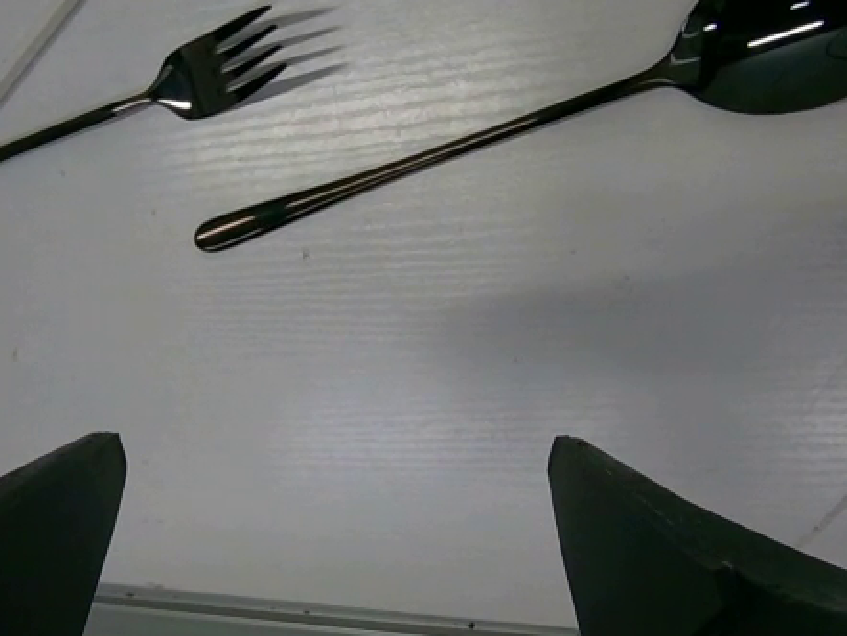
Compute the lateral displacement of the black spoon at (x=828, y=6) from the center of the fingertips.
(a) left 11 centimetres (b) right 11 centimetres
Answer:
b
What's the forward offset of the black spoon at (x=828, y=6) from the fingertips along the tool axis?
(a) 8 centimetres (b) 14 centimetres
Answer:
a
